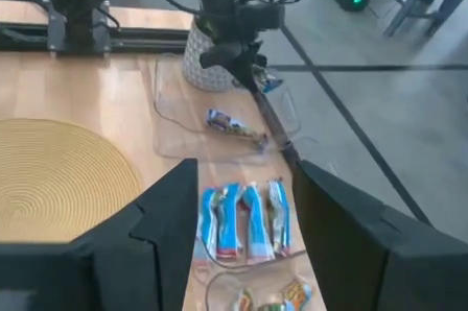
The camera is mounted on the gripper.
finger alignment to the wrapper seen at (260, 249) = 67 mm right and 305 mm down
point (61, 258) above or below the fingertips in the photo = below
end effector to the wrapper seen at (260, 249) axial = 315 mm
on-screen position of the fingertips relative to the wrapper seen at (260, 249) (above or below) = above
